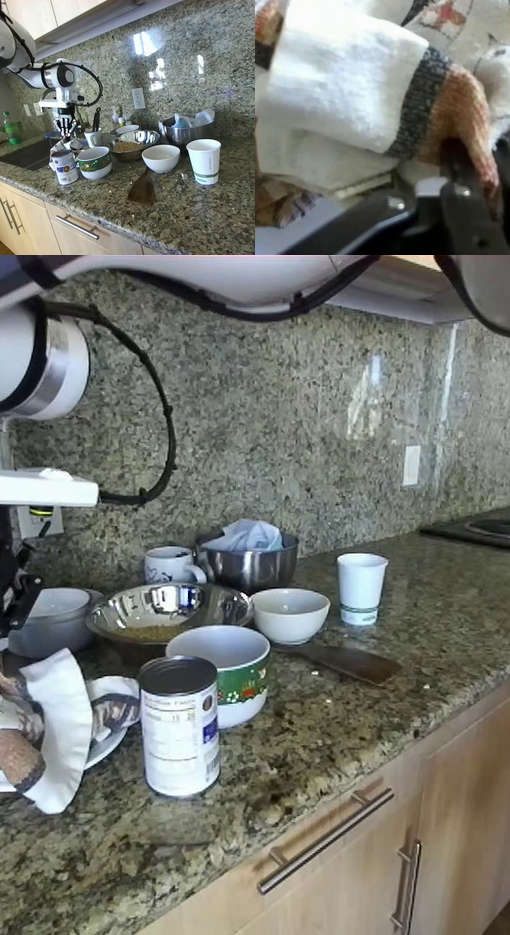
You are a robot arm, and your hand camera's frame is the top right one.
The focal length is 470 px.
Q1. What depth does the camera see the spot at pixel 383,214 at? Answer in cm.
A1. 11.5cm

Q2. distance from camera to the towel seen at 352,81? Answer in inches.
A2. 5.7in

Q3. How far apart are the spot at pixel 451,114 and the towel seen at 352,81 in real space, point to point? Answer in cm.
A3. 3.2cm

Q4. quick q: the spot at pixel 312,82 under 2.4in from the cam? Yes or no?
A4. No

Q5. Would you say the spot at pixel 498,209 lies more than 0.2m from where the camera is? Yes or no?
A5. No

